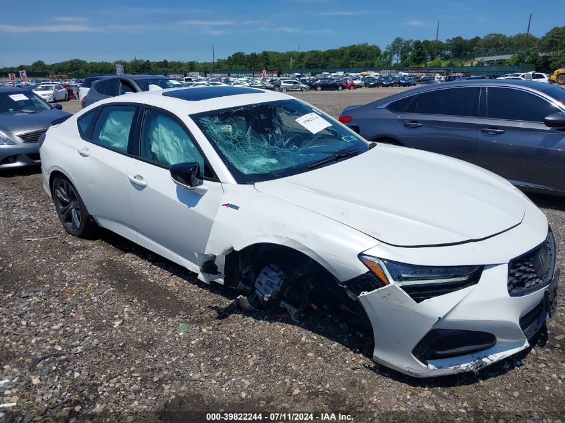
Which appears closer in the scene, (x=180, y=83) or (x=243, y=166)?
(x=243, y=166)

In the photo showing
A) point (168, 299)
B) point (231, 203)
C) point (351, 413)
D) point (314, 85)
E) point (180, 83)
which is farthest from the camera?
point (314, 85)

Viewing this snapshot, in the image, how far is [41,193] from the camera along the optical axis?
7003 millimetres

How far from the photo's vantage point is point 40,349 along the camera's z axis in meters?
3.15

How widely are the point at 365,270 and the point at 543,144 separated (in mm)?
3940

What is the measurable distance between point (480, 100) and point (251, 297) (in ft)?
13.9

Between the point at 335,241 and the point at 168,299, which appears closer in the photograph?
the point at 335,241

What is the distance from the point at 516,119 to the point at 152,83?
935 centimetres

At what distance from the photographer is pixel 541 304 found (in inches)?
106

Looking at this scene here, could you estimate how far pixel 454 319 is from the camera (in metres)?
2.40

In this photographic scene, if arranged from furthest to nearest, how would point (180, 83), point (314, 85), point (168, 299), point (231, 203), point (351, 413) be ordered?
1. point (314, 85)
2. point (180, 83)
3. point (168, 299)
4. point (231, 203)
5. point (351, 413)

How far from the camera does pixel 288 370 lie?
2.87 m

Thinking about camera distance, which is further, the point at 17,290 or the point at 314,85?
the point at 314,85

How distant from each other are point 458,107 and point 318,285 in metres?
3.93

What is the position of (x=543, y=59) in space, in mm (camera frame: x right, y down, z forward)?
(44338, -25952, 78655)

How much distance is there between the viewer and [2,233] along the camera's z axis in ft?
17.5

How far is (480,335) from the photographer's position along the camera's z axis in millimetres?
2489

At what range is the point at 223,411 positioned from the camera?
2.56m

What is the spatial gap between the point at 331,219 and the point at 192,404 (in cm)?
132

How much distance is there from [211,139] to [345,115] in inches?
155

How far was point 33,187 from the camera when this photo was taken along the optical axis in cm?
740

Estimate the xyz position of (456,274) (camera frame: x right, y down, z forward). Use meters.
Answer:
(0.92, 0.33, 2.43)

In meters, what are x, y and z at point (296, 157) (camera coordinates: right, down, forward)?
(0.11, -0.42, 3.58)
